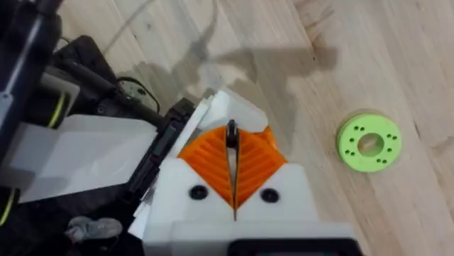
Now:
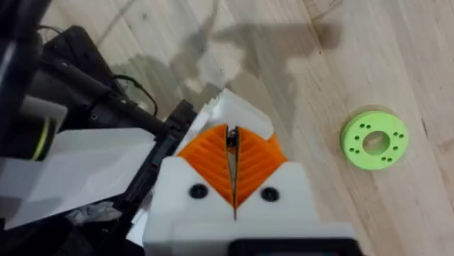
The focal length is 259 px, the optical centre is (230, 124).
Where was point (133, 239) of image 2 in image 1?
[135, 232]
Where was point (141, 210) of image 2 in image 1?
[143, 203]
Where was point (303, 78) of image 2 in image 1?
[298, 83]
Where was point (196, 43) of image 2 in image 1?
[198, 51]
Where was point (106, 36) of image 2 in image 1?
[112, 45]
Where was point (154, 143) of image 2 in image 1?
[156, 134]
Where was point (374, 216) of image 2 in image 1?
[373, 219]
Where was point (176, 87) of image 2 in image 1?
[177, 93]
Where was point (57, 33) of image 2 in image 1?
[67, 43]
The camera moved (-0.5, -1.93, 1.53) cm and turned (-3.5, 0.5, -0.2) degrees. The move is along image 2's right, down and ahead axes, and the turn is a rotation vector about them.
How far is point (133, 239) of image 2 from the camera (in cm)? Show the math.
Match in image 1: (135, 232)
Lens distortion: small
Corrected for the turn = (135, 232) rotated by (3.5, -0.5, 0.2) degrees = (134, 214)
Parallax in y = 214 - 239 = -25 px
Pixels from centre = 214 - 124 = 90 px
Depth = (focal length * move down - pixels from centre * move ahead) / parallax = (259 * (-1.93) - 90 * 1.53) / (-25) = (-499.87 - 137.7) / (-25) = -637.57 / (-25) = 25.5 cm
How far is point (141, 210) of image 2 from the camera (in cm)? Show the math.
Match in image 1: (143, 203)
Lens distortion: small
Corrected for the turn = (143, 203) rotated by (3.5, -0.5, 0.2) degrees = (142, 186)
Parallax in y = 186 - 210 = -24 px
Pixels from centre = 186 - 124 = 62 px
Depth = (focal length * move down - pixels from centre * move ahead) / parallax = (259 * (-1.93) - 62 * 1.53) / (-24) = (-499.87 - 94.86) / (-24) = -594.73 / (-24) = 24.8 cm
